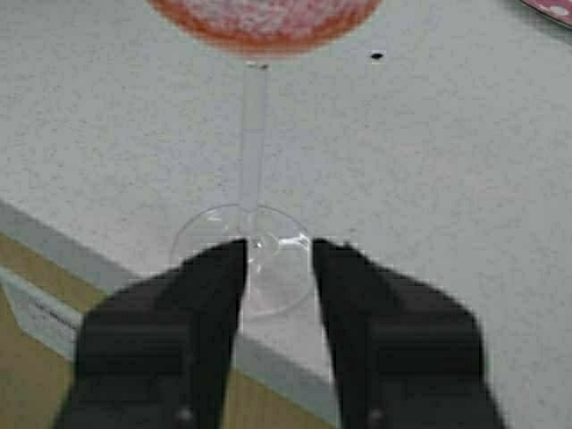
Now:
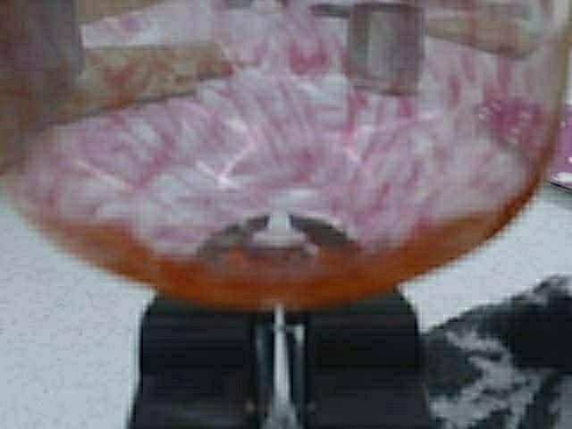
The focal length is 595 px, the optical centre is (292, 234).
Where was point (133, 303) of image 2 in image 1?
[184, 50]
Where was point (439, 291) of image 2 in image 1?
[413, 70]
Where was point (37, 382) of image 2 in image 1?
[116, 87]
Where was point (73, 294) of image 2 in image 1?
[141, 39]
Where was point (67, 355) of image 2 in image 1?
[136, 74]
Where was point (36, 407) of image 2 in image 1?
[115, 100]
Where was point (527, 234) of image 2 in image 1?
[501, 42]
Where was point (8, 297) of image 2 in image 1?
[95, 35]
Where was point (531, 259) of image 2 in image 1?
[495, 59]
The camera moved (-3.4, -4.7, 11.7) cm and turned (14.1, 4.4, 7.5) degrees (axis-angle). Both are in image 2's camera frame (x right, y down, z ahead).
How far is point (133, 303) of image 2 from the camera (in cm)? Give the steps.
Same point in image 1: (184, 50)
Lens distortion: small
Without the rotation = (184, 50) rotated by (-14.1, -4.4, -7.5) degrees = (128, 218)
Parallax in y = 218 − 303 = -85 px
Pixels from centre = 218 − 234 = -16 px
Depth = (focal length × move down − pixels from centre × move ahead) ÷ parallax = (595 × (-4.7) − (-16) × 11.7) ÷ (-85) = (-2796.5 − (-187.2)) ÷ (-85) = -2609.3 ÷ (-85) = 30.7 cm
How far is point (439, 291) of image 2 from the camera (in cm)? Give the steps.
Same point in image 1: (413, 70)
Lens distortion: small
Without the rotation = (413, 70) rotated by (-14.1, -4.4, -7.5) degrees = (350, 210)
Parallax in x = 350 − 439 = -89 px
Pixels from centre = 350 − 292 = 58 px
Depth = (focal length × move right − pixels from centre × move ahead) ÷ parallax = (595 × (-3.4) − 58 × 11.7) ÷ (-89) = (-2023 − 678.6) ÷ (-89) = -2701.6 ÷ (-89) = 30.4 cm
